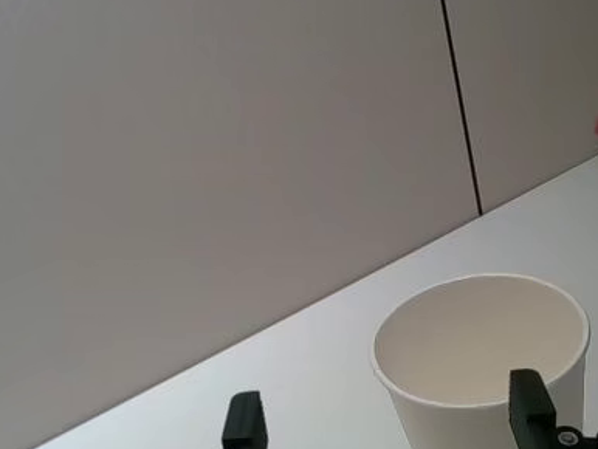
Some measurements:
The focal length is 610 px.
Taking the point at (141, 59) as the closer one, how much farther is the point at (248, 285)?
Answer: around 79 millimetres
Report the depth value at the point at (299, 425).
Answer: around 389 millimetres
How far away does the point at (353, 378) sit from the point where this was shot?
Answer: around 414 millimetres
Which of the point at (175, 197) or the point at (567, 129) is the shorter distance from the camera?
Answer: the point at (175, 197)
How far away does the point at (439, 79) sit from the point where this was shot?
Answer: around 519 millimetres
